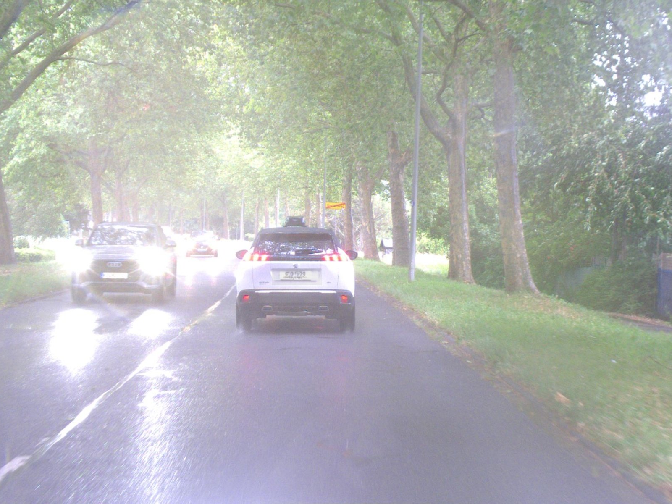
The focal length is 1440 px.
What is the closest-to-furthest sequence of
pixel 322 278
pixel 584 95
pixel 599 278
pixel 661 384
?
pixel 661 384, pixel 322 278, pixel 584 95, pixel 599 278

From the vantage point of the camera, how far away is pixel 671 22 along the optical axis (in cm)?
2484

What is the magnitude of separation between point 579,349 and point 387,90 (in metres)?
32.2

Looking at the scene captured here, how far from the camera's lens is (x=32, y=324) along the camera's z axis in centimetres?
2071

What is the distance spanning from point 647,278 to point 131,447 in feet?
115

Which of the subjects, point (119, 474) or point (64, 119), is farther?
point (64, 119)

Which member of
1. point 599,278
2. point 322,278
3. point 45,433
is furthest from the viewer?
point 599,278

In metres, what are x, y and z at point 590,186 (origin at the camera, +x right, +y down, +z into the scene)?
(8.18, -2.11, 46.22)

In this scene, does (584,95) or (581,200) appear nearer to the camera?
(584,95)

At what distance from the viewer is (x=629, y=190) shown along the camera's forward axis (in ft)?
134

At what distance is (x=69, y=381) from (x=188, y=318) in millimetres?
9536

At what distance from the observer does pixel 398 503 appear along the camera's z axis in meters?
7.85

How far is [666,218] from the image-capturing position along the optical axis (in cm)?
4507

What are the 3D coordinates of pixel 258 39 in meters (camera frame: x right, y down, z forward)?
(-2.48, -6.75, 46.06)

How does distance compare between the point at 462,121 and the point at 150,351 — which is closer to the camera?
the point at 150,351

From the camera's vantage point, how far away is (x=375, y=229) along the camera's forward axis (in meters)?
72.0

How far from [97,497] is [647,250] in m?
37.8

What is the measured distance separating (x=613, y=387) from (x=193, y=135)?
67954 millimetres

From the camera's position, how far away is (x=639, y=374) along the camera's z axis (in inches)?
513

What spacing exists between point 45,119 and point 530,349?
55535 mm

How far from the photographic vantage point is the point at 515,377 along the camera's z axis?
14.4 m

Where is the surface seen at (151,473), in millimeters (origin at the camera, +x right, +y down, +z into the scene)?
(-1115, 1331, 8738)

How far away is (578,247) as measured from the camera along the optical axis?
5474cm
